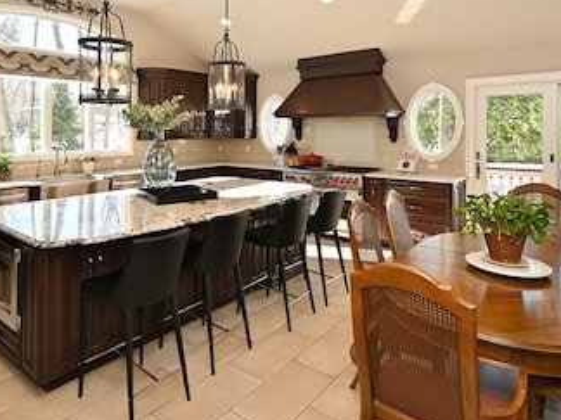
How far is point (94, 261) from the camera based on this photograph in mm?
2656

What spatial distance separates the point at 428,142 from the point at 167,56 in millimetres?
4264

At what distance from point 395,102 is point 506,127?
1338mm

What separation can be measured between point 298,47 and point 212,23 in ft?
4.42

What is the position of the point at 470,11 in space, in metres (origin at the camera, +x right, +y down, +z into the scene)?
(2.06, -2.22, 5.16)

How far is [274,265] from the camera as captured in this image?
4487 millimetres

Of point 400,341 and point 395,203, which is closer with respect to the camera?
point 400,341

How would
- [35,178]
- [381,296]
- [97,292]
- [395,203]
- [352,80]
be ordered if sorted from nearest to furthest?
[381,296], [97,292], [395,203], [35,178], [352,80]

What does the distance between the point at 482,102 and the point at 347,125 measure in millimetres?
1870

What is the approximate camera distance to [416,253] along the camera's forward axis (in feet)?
8.94

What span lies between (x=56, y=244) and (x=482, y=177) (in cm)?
523

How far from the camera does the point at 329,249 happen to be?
593 centimetres

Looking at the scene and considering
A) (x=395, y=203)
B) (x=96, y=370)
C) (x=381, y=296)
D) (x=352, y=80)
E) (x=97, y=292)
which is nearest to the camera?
(x=381, y=296)

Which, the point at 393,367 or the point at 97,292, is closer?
the point at 393,367

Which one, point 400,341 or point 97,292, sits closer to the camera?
point 400,341

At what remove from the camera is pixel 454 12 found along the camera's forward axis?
5242 mm

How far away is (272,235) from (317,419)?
1466 mm

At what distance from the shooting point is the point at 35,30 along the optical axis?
5.34 m

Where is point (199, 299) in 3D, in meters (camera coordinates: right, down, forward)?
(-0.67, 0.72, 3.60)

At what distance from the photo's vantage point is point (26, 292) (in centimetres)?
246

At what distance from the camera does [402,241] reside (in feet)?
10.6

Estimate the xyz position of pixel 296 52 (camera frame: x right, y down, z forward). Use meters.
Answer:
(0.21, -2.43, 6.85)

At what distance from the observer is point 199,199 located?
3592 millimetres
